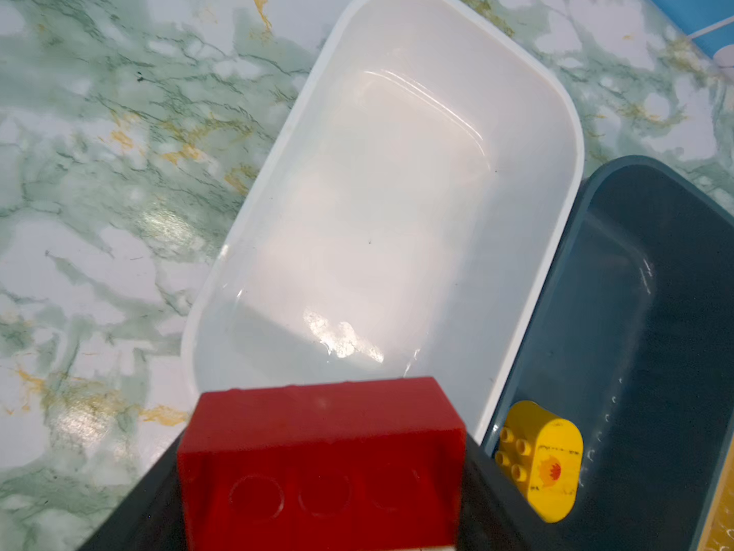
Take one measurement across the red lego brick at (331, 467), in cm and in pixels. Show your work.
Real size ≈ 6.3 cm
Endpoints: (181, 482), (465, 455)
Apparent size = √((465 − 181)² + (482 − 455)²) = 285 px
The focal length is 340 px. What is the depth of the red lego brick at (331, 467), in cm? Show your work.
Depth = focal length × real size ÷ apparent size = 340 × 6.3 ÷ 285 = 7.5 cm
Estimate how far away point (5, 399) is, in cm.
19.6
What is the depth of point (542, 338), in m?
0.27
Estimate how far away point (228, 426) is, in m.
0.08
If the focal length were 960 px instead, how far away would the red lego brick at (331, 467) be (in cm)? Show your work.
Depth = focal length × real size ÷ apparent size = 960 × 6.3 ÷ 285 = 21.2 cm
